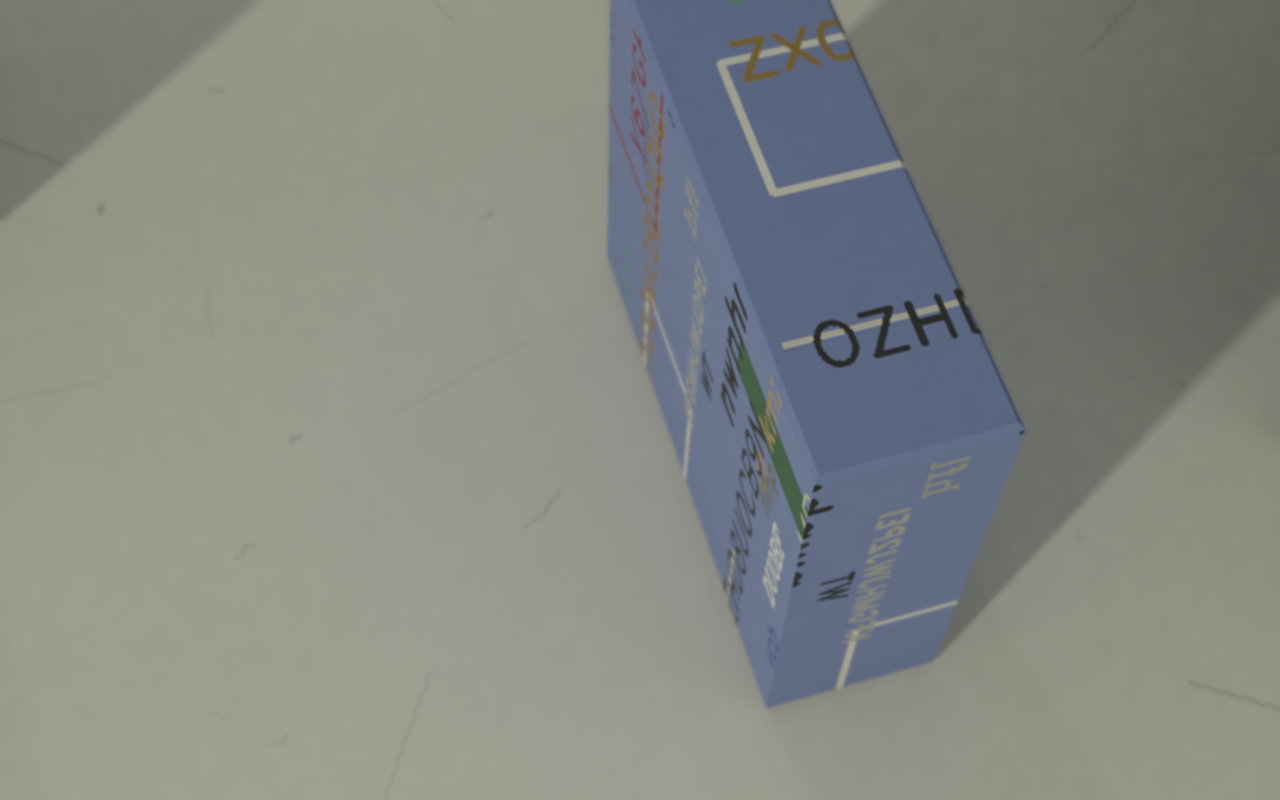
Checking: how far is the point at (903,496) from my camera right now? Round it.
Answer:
0.23 meters
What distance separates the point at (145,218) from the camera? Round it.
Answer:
0.33 meters
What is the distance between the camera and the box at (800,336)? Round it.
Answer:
0.23 meters
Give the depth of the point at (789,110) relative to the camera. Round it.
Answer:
0.25 meters
